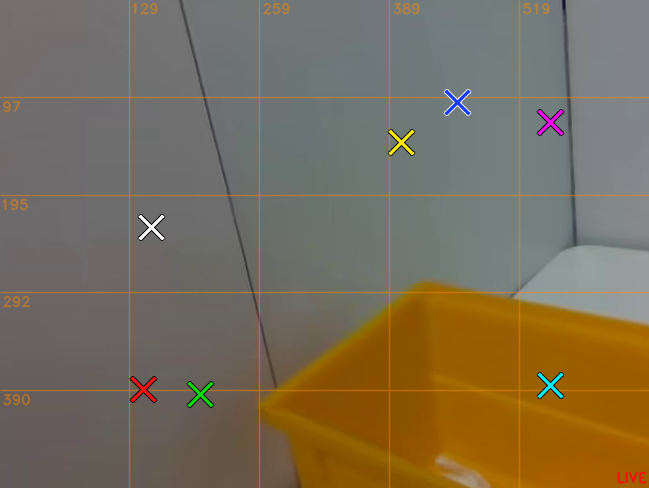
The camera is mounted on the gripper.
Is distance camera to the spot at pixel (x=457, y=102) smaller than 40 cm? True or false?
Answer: false
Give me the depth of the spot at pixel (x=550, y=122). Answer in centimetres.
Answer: 65.0 cm
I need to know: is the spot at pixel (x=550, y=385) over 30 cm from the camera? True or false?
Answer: true
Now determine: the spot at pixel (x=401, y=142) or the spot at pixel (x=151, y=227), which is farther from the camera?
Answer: the spot at pixel (x=401, y=142)
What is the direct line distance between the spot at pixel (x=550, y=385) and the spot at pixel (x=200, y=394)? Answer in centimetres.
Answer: 18.9 cm
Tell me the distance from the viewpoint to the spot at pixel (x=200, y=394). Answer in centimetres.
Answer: 38.5 cm
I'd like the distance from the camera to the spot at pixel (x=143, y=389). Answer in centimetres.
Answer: 35.7 cm
